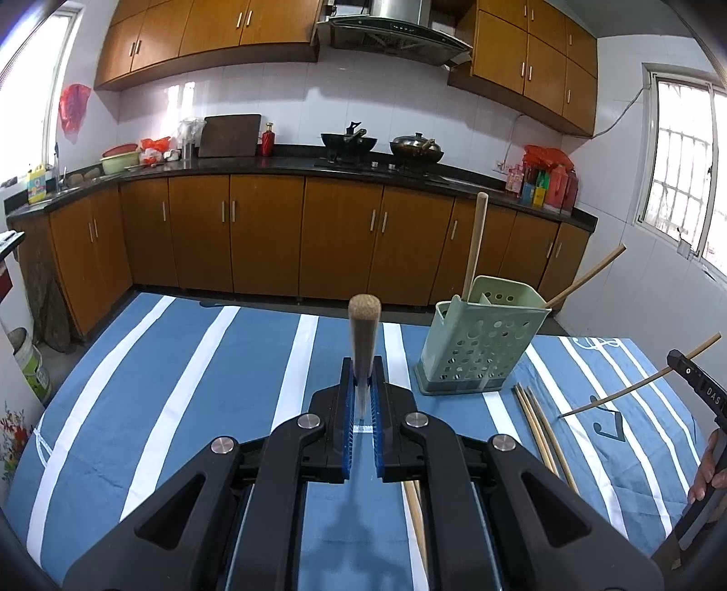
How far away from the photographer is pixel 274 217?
131.7cm

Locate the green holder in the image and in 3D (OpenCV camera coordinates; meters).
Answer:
(481,345), at (0.137, 0.058, 0.300)

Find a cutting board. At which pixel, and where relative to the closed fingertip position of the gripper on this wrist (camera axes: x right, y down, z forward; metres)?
(230, 134), offset (-0.875, -1.097, 1.351)

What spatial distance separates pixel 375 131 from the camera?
64.46 inches

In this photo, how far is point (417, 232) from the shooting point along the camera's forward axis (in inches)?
56.49

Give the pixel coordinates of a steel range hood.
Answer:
(390, 26)

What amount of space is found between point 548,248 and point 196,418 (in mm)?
1959

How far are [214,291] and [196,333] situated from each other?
52.79 inches

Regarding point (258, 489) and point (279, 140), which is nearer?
point (258, 489)

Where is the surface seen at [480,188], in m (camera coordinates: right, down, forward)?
(0.780, -0.706, 1.655)

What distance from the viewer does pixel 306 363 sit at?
1.174 ft

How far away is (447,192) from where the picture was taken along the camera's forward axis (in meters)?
1.335

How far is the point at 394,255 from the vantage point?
1493mm

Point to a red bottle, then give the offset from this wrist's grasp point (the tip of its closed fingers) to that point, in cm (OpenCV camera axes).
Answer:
[267,139], offset (-60.6, -102.9, 139.4)

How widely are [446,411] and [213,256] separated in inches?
57.40

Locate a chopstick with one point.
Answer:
(363, 338)

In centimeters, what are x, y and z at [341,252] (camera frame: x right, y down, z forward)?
(-11.3, -22.3, 145.4)

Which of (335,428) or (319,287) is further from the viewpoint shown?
(319,287)

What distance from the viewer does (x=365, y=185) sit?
128.7 cm

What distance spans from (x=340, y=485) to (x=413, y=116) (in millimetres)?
1989

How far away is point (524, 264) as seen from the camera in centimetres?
158.3

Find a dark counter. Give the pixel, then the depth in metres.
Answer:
[290,164], 1.314 metres

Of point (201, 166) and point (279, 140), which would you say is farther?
point (279, 140)
